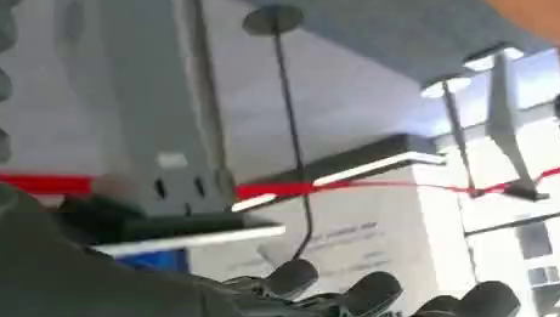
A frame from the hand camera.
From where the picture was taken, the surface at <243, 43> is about 2.75 meters away.
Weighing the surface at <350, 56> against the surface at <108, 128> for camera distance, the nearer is the surface at <108, 128>.
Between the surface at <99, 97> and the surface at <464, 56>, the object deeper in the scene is the surface at <464, 56>.
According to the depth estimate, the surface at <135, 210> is 1.10 meters from the camera.
